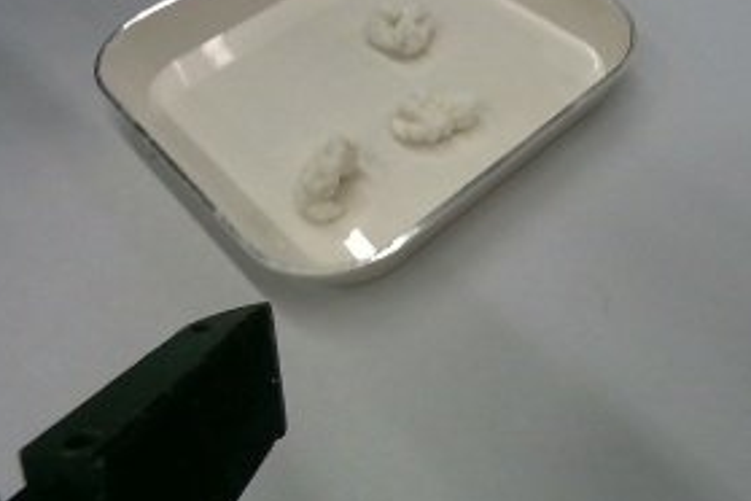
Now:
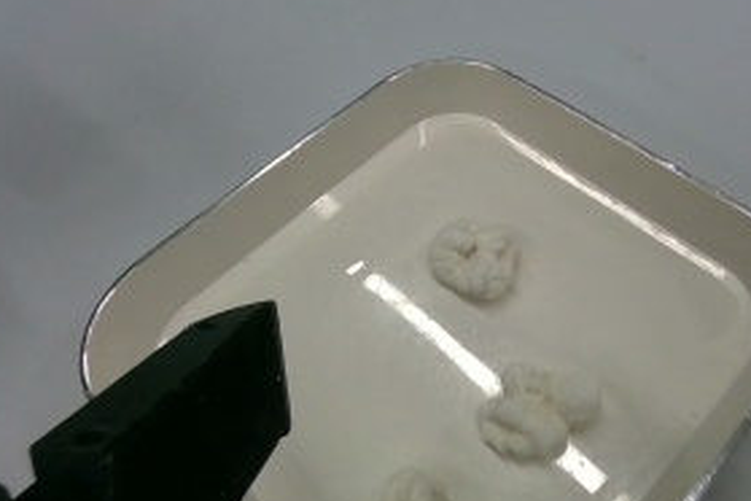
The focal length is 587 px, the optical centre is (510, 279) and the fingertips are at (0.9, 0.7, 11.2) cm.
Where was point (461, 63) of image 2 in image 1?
out of view
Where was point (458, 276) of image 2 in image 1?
[386, 36]
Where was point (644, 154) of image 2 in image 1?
out of view
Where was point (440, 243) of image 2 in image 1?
[373, 13]
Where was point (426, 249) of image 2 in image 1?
[363, 23]
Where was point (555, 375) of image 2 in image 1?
[447, 92]
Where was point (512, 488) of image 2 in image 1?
[409, 164]
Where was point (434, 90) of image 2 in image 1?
out of view
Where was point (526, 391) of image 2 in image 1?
[425, 99]
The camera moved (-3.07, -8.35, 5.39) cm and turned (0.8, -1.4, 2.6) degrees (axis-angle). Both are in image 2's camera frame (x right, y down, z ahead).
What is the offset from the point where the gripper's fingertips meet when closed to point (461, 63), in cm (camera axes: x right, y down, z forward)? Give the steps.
In image 1: out of view, so can't triangulate
Estimated depth ≈ 19.3 cm
Right of the camera = (x - centre x) · depth / focal length = (461 - 510) · 19.3 / 587 = -1.6 cm
Down from the camera = (y - centre y) · depth / focal length = (63 - 279) · 19.3 / 587 = -7.1 cm
From the fingertips = (right, down, depth) - fingertips = (-1.6, -7.1, 19.3) - (0.9, 0.7, 11.2) = (-2.5, -7.8, 8.1) cm
Would the fingertips close on that exact spot? no
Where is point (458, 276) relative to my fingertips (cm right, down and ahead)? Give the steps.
In image 1: (386, 36)
Lens distortion: small
Without the rotation = (386, 36) rotated by (-0.8, 1.4, -2.6) degrees = (391, 52)
Parallax in y = 52 - 276 = -224 px
Pixels from centre = 52 - 279 = -227 px
Depth = (focal length · move down - pixels from centre · move ahead) / parallax = (587 · (-8.35) - (-227) · 5.39) / (-224) = (-4901.45 - (-1223.53)) / (-224) = -3677.92 / (-224) = 16.4 cm
Right of the camera = (x - centre x) · depth / focal length = (458 - 510) · 16.4 / 587 = -1.5 cm
Down from the camera = (y - centre y) · depth / focal length = (276 - 279) · 16.4 / 587 = -0.1 cm
From the fingertips = (right, down, depth) - fingertips = (-1.5, -0.1, 16.4) - (0.9, 0.7, 11.2) = (-2.4, -0.8, 5.2) cm
Would the fingertips close on that exact spot? no
